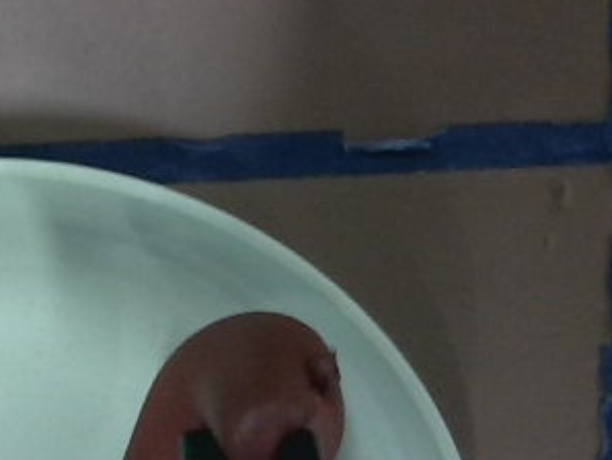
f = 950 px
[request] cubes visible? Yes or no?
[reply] No.
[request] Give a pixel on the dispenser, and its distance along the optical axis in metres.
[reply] I can't tell, because I don't see any dispenser.
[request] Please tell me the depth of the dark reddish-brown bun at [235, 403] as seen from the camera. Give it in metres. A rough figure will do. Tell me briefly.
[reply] It's 0.15 m away.
